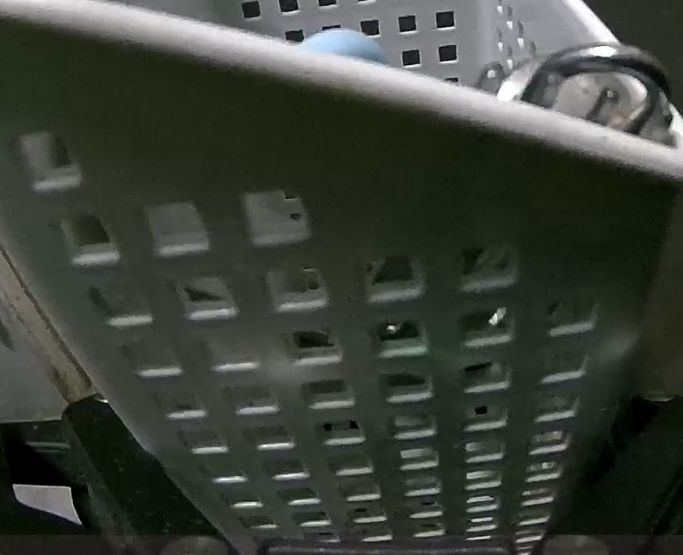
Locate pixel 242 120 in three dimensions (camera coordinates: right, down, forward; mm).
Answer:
(-8, -12, 49)

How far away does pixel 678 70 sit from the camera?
1.097ft

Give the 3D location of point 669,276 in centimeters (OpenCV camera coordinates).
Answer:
(12.6, 0.2, 22.9)

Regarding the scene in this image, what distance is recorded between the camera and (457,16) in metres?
0.119

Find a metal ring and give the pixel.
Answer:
(596, 83)

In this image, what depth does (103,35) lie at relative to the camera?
0.043 meters

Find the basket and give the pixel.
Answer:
(291,270)

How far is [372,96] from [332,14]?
0.084 metres

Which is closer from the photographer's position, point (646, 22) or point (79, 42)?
point (79, 42)

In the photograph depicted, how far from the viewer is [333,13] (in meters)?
0.122

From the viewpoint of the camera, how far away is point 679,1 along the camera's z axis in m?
0.403

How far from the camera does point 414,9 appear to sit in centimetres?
11.9

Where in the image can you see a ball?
(342, 44)

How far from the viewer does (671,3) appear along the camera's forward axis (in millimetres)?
400

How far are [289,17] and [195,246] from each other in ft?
0.269

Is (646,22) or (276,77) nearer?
(276,77)

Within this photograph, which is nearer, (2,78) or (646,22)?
(2,78)

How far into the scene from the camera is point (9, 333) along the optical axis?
1022mm
